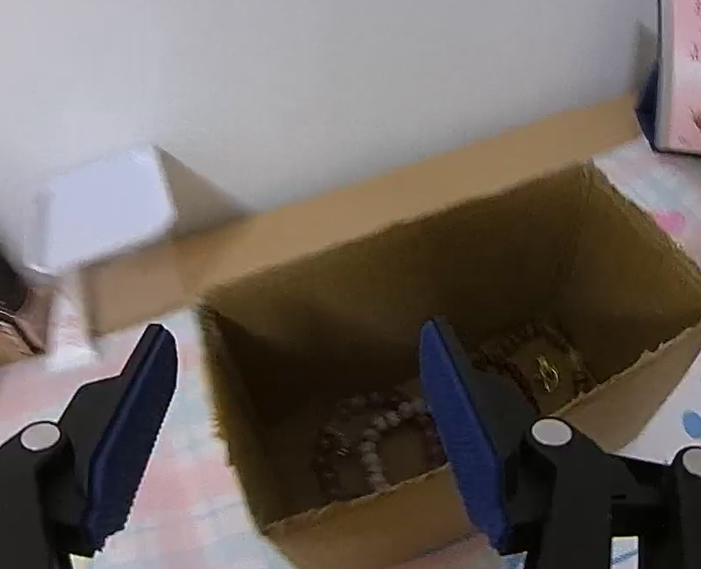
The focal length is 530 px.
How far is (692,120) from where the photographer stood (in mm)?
357

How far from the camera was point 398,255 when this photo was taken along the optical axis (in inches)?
8.15

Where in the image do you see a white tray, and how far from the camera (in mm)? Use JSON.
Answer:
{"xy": [105, 211], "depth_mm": 290}

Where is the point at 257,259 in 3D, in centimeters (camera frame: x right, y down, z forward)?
(-6.4, -1.7, 35.8)

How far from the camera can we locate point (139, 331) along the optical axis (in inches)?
12.56

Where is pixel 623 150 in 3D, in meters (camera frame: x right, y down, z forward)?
(0.241, -0.106, 0.404)

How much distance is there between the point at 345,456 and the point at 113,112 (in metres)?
0.253

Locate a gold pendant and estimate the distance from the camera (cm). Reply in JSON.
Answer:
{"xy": [545, 369], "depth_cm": 26.9}

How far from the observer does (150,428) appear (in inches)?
3.74

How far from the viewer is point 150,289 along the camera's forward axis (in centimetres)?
34.3

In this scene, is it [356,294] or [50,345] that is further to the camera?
[50,345]

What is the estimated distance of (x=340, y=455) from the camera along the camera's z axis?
0.822 ft

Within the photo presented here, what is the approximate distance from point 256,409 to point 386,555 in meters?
0.094

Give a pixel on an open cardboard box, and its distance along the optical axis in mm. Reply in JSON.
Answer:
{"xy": [635, 232], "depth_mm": 192}

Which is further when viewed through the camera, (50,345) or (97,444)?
(50,345)

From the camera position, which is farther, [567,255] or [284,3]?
[284,3]

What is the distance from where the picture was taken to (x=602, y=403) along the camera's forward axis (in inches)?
6.07

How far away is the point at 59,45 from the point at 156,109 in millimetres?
79

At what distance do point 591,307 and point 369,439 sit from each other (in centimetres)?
12.6

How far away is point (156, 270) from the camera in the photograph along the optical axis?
1.164 ft
